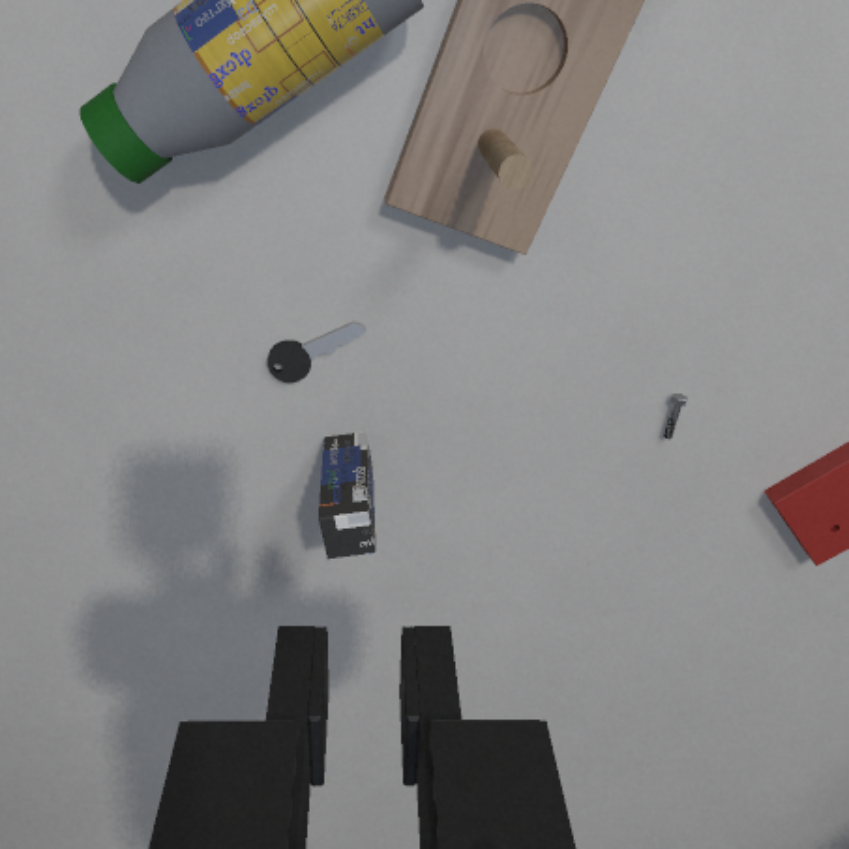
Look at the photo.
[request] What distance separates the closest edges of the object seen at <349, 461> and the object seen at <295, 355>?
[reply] ~3.1cm
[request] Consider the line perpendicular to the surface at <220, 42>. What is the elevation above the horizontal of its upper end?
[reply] ~76 degrees
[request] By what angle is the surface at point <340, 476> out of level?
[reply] ~90 degrees
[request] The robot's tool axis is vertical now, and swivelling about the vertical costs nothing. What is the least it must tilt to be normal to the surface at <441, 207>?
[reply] ~0 degrees
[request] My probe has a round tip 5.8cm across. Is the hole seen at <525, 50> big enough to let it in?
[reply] no
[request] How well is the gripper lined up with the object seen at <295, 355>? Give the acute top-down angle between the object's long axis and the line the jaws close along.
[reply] ~35 degrees
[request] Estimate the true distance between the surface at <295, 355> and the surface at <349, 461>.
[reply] ~5.0cm
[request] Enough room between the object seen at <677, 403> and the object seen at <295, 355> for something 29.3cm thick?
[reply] no
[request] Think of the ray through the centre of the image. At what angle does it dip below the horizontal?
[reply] ~60 degrees
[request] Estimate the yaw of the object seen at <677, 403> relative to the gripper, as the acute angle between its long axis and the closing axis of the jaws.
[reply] ~86 degrees
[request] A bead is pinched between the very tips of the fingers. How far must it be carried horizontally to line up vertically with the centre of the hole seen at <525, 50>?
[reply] ~9.5cm
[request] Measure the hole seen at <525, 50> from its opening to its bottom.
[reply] ~0.6cm
